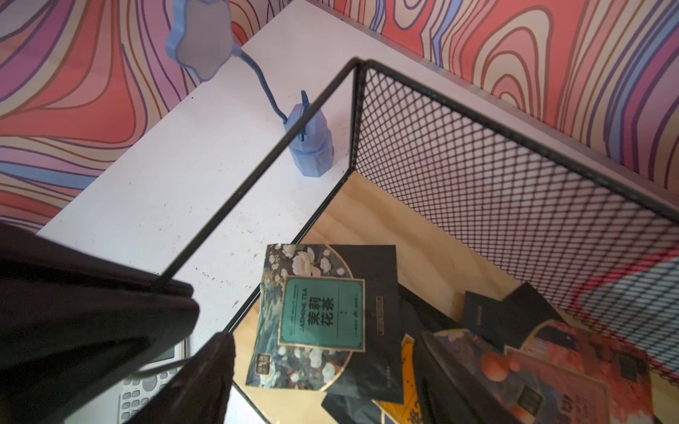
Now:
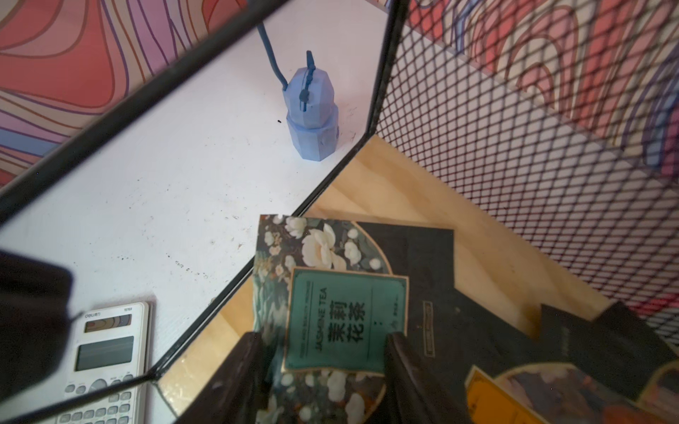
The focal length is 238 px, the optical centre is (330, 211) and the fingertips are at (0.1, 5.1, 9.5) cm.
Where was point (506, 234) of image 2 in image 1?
[449, 240]
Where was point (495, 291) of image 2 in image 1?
[442, 282]
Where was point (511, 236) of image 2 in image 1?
[453, 241]
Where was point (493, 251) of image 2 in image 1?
[441, 253]
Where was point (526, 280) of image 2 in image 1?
[463, 273]
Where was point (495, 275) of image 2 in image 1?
[441, 270]
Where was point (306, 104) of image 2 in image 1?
[303, 135]
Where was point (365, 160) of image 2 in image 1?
[348, 191]
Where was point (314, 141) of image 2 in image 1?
[312, 162]
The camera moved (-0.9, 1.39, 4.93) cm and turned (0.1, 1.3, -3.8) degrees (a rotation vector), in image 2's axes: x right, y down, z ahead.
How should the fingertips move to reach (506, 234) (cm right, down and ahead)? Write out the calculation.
Same point in image 1: (449, 240)
Lens distortion: small
Corrected for the turn = (449, 240) rotated by (-0.1, -1.3, 3.8) degrees = (440, 248)
Shift in x = 440 - 506 = -66 px
Pixels from centre = 440 - 330 = 110 px
Depth = (focal length · move right - pixels from centre · move ahead) / shift = (238 · (-0.9) - 110 · 4.93) / (-66) = (-214.2 - 542.3) / (-66) = -756.5 / (-66) = 11.5 cm
Right of the camera = (x - centre x) · depth / focal length = (506 - 330) · 11.5 / 238 = 8.5 cm
Down from the camera = (y - centre y) · depth / focal length = (234 - 211) · 11.5 / 238 = 1.1 cm
Offset = (right, down, depth) - fingertips = (8.5, 1.1, 11.5) - (0.1, 5.1, 9.5) = (8.4, -4.0, 2.0) cm
Between the fingers? no
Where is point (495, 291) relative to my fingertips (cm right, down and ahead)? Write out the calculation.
Same point in image 1: (442, 282)
Lens distortion: small
Corrected for the turn = (442, 282) rotated by (-0.1, -1.3, 3.8) degrees = (431, 289)
Shift in x = 431 - 495 = -64 px
Pixels from centre = 431 - 330 = 101 px
Depth = (focal length · move right - pixels from centre · move ahead) / shift = (238 · (-0.9) - 101 · 4.93) / (-64) = (-214.2 - 497.93) / (-64) = -712.13 / (-64) = 11.1 cm
Right of the camera ≈ 7.7 cm
Down from the camera ≈ 3.5 cm
Offset = (right, down, depth) - fingertips = (7.7, 3.5, 11.1) - (0.1, 5.1, 9.5) = (7.6, -1.6, 1.6) cm
Between the fingers? no
